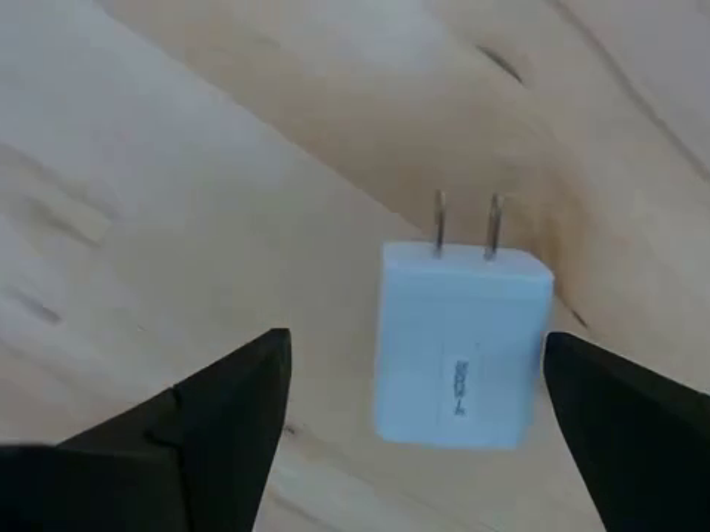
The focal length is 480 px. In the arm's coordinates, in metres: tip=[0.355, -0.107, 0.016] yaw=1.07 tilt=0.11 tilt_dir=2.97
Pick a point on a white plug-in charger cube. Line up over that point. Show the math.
White plug-in charger cube: pixel (463, 362)
Spot straight below the gripper: (420, 347)
Gap right in the picture ≈ 0.010 m
Gap up in the picture ≈ -0.004 m
Picture right, in the arm's axes = (cos(yaw), sin(yaw)) = (cos(1.07), sin(1.07)) = (0.480, 0.877)
Picture up, in the arm's axes = (-sin(yaw), cos(yaw)) = (-0.877, 0.480)
Move = gap right × picture right + gap up × picture up = 0.010 × (0.480, 0.877) + (-0.004) × (-0.877, 0.480) = (0.008, 0.007) m
Target = tip + move = (0.355, -0.107) + (0.008, 0.007) = (0.363, -0.100) m
Distance to move = √(0.008² + 0.007²) = 0.011 m
Lined up already (within 0.02 m)? 0.011 < 0.02, so yes
